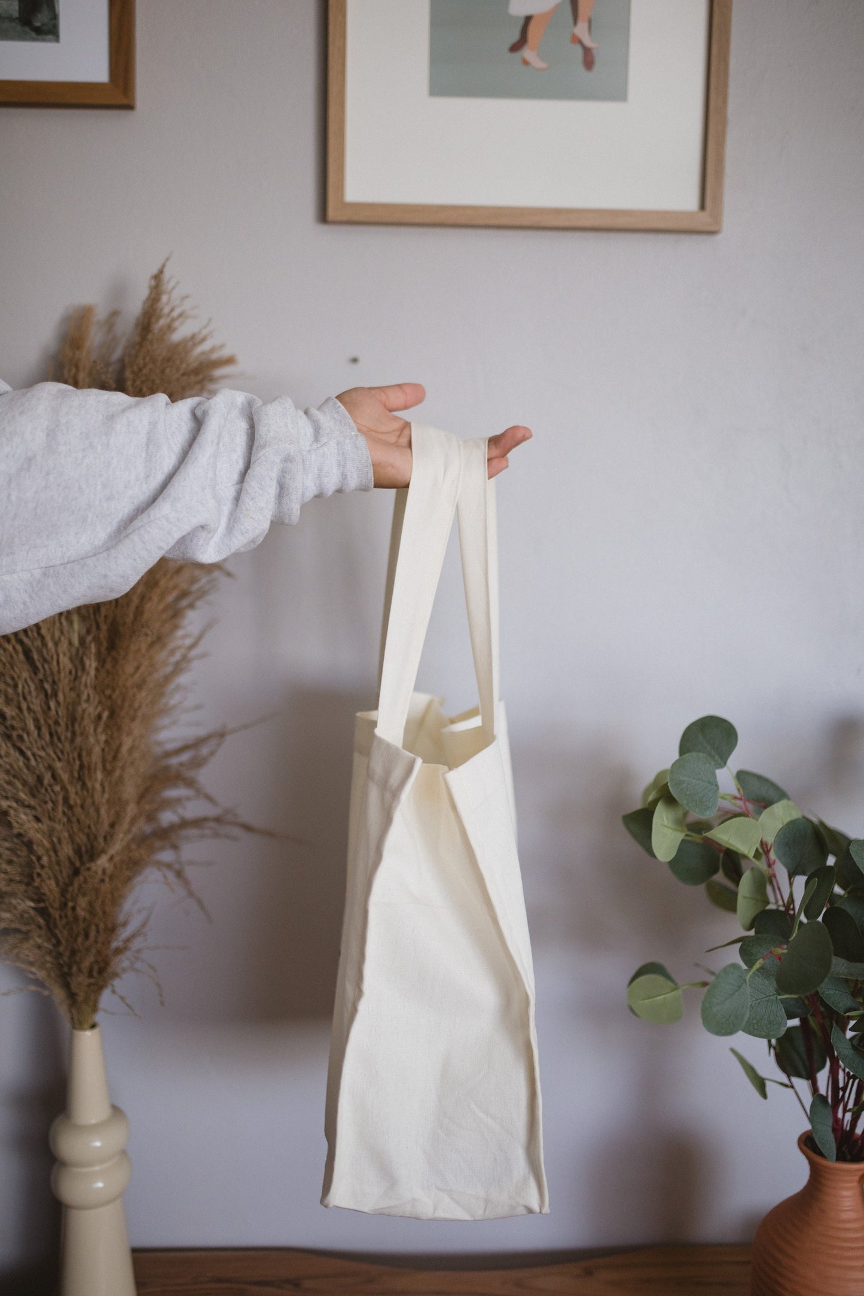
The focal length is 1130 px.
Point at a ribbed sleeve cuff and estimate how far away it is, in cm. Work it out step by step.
Location: (335, 452)
Endpoints: (330, 397), (337, 490)
Span in the image = √((337 - 330)² + (490 - 397)²) = 93 px
Physical span ≈ 7.6 cm
Depth = focal length × physical span / span in the image = 1130 × 7.6 / 93 = 92.3 cm
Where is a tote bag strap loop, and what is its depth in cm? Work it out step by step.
Location: (416, 569)
Endpoints: (387, 740), (437, 429)
Span in the image = √((437 - 387)² + (740 - 429)²) = 315 px
Physical span ≈ 27.6 cm
Depth = focal length × physical span / span in the image = 1130 × 27.6 / 315 = 99.0 cm
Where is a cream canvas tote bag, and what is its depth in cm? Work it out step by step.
Location: (438, 905)
Endpoints: (432, 1216), (438, 432)
Span in the image = √((438 - 432)² + (1216 - 432)²) = 784 px
Physical span ≈ 68.5 cm
Depth = focal length × physical span / span in the image = 1130 × 68.5 / 784 = 98.7 cm
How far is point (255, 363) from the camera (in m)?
1.231
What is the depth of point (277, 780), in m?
1.276
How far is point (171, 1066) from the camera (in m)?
1.293
